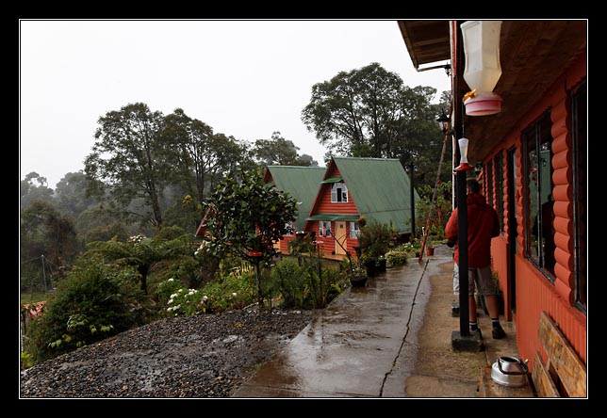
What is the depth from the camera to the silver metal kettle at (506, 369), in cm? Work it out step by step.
Edge pixels: (490, 372), (527, 372)
Real size across the line of sight ≈ 25.9 cm
Apparent size = 527 − 490 = 37 px
Focal length ≈ 460 px
Distance = focal length × real size / apparent size = 460 × 25.9 / 37 = 322.0 cm
